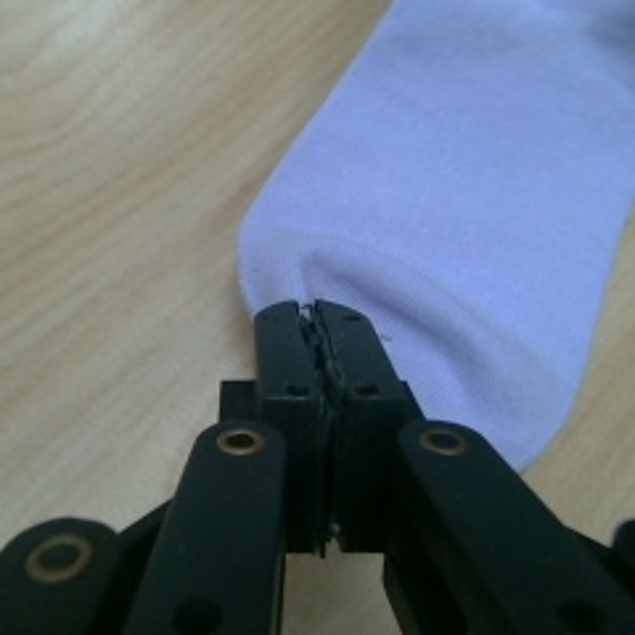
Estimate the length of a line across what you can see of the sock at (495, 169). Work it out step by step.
Physical size ≈ 7.7 cm
Opposite edges: (332, 94), (620, 228)
Apparent size = √((620 - 332)² + (228 - 94)²) = 318 px
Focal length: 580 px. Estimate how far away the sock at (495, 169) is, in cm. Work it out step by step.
Depth = focal length × physical size / apparent size = 580 × 7.7 / 318 = 14.0 cm
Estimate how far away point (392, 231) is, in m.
0.125
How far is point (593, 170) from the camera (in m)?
0.140
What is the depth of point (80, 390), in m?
0.121
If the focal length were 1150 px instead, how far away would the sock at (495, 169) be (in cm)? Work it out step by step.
Depth = focal length × physical size / apparent size = 1150 × 7.7 / 318 = 27.8 cm
